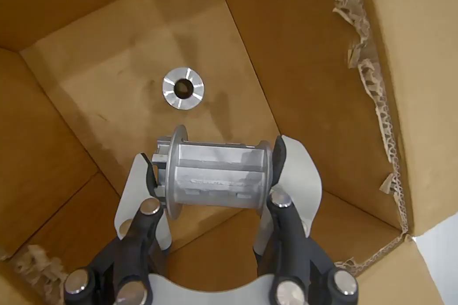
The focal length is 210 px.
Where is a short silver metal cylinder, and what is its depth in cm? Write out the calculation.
Pixel: (208, 174)
Edge pixels: (158, 173), (271, 162)
Apparent span = √((271 − 158)² + (173 − 162)²) = 114 px
Physical span ≈ 5.9 cm
Distance from the camera = focal length × physical span / apparent span = 210 × 5.9 / 114 = 10.9 cm
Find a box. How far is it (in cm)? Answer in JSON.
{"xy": [326, 34], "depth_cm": 13.9}
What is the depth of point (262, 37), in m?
0.207
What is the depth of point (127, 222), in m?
0.088
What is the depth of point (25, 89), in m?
0.188
